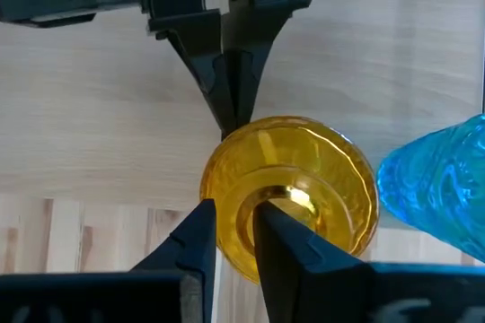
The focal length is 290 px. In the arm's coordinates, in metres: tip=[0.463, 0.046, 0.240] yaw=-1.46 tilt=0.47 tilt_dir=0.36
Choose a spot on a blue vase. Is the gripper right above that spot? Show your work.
Blue vase: at (433, 171)
Spot straight below the gripper: (239, 201)
Error right in the picture ~ 0.091 m
Error up in the picture ~ 0.017 m
Picture right, in the arm's axes = (cos(yaw), sin(yaw)) = (cos(-1.46), sin(-1.46)) = (0.111, -0.994)
Picture up, in the arm's axes = (-sin(yaw), cos(yaw)) = (0.994, 0.111)
Move = error right * picture right + error up * picture up = 0.091 * (0.111, -0.994) + 0.017 * (0.994, 0.111) = (0.027, -0.089) m
New position = tip + move = (0.463, 0.046) + (0.027, -0.089) = (0.490, -0.043) m
Distance to move = sqrt(0.027**2 + (-0.089)**2) = 0.093 m
Lined up (within 0.02 m)? 0.093 >= 0.02, so no
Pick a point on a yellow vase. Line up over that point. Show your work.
Yellow vase: at (286, 161)
Spot straight below the gripper: (239, 201)
Error right in the picture ~ 0.019 m
Error up in the picture ~ 0.018 m
Picture right, in the arm's axes = (cos(yaw), sin(yaw)) = (cos(-1.46), sin(-1.46)) = (0.111, -0.994)
Picture up, in the arm's axes = (-sin(yaw), cos(yaw)) = (0.994, 0.111)
Move = error right * picture right + error up * picture up = 0.019 * (0.111, -0.994) + 0.018 * (0.994, 0.111) = (0.020, -0.017) m
New position = tip + move = (0.463, 0.046) + (0.020, -0.017) = (0.483, 0.029) m
Distance to move = sqrt(0.020**2 + (-0.017)**2) = 0.026 m
Lined up before the move (within 0.02 m)? 0.026 >= 0.02, so no
